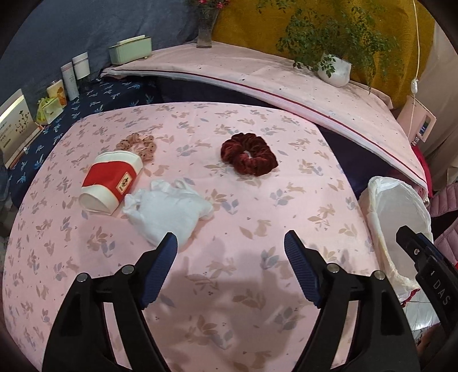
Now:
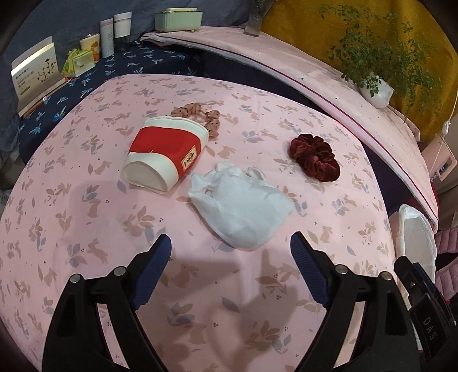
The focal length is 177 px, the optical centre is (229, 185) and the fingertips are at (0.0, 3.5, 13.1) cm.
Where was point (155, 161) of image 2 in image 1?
[96, 191]
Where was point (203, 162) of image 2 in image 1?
[141, 183]
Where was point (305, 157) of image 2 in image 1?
[233, 157]
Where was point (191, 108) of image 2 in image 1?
[131, 138]
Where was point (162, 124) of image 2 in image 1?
[104, 159]
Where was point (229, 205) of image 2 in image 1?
[148, 215]
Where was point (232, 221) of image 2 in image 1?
[153, 228]
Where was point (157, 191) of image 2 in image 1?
[107, 213]
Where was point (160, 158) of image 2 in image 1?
[99, 187]
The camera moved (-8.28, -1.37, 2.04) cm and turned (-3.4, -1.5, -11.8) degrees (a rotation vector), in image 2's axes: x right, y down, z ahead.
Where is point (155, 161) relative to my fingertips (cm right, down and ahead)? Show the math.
Match in image 1: (96, 191)
Lens distortion: too large to triangulate
Depth ≈ 14.3 cm
Right of the camera ≈ -6.4 cm
Down from the camera ≈ -2.1 cm
Offset = (right, down, depth) - fingertips = (-6.4, -2.1, 14.3) - (0.0, 3.5, 13.1) = (-6.4, -5.6, 1.2) cm
Between the fingers? no
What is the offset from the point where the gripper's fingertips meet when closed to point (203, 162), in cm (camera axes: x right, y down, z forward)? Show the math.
Match in image 1: (141, 183)
Lens distortion: too large to triangulate
Depth ≈ 21.1 cm
Right of the camera ≈ -3.1 cm
Down from the camera ≈ -2.9 cm
Offset = (right, down, depth) - fingertips = (-3.1, -2.9, 21.1) - (0.0, 3.5, 13.1) = (-3.1, -6.4, 8.0) cm
Between the fingers? no
